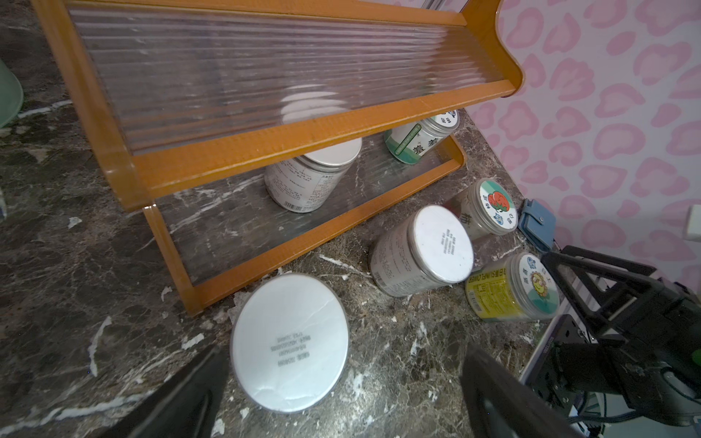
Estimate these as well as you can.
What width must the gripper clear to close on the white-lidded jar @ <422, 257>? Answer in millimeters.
Approximately 80 mm.
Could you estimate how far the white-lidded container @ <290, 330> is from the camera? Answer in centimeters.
Depth: 17.5 cm.
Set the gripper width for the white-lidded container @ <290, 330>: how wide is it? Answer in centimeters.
8.2 cm or so.
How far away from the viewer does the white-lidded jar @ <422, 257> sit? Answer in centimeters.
Maybe 25.3 cm.
